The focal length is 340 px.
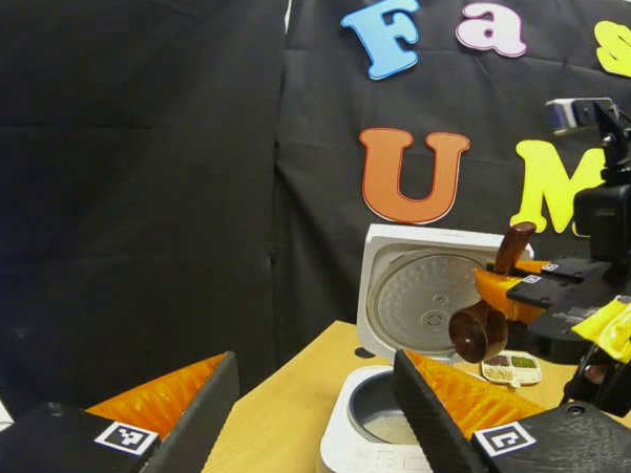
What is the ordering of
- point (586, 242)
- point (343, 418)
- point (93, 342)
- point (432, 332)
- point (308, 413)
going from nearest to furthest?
point (343, 418)
point (432, 332)
point (308, 413)
point (93, 342)
point (586, 242)

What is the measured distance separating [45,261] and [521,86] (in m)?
1.270

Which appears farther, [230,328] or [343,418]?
[230,328]

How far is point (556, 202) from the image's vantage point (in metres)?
0.746

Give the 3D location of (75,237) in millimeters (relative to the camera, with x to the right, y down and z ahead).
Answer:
(-492, 15, 559)

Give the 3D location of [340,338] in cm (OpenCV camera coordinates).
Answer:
(6.0, 28.7, 79.3)

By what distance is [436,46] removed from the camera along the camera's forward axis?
792 millimetres

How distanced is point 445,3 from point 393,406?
1.198 m

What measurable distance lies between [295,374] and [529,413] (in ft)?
1.972

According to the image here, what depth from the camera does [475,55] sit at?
75.9 cm

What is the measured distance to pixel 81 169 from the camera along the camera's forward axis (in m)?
0.544

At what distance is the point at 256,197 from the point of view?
925mm

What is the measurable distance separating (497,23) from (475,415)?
1.115 metres

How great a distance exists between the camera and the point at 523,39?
0.685 m

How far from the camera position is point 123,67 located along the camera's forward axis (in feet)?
1.792

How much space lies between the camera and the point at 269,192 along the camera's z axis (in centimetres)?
96.4

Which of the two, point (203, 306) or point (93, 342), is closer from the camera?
point (93, 342)
